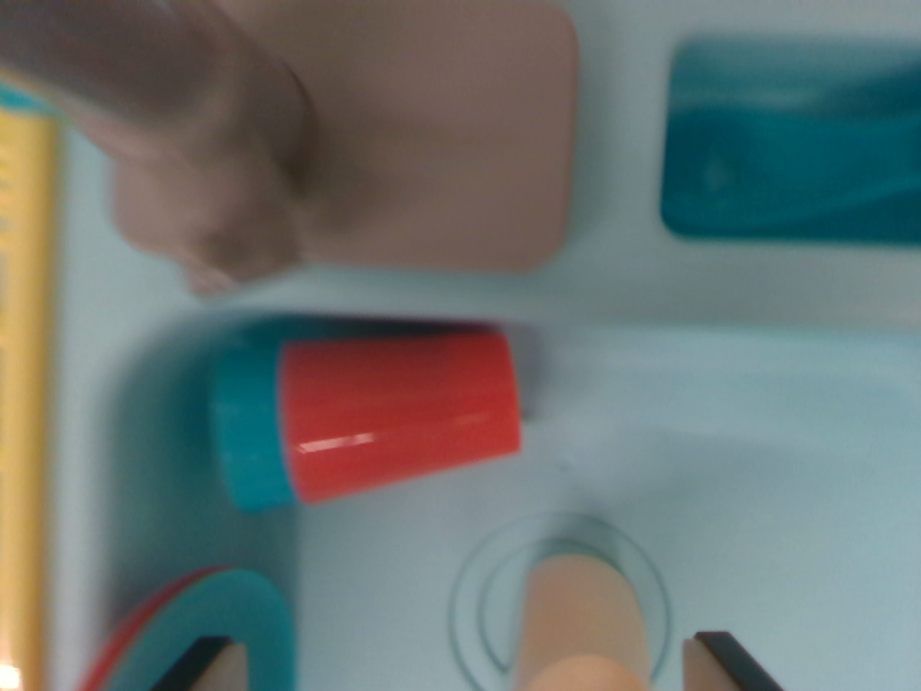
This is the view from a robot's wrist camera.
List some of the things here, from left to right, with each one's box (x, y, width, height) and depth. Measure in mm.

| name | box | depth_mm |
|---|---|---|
| yellow plastic rack | [0, 85, 58, 606] | 168 |
| red cup | [216, 330, 305, 178] | 200 |
| beige cylindrical object | [515, 554, 135, 137] | 185 |

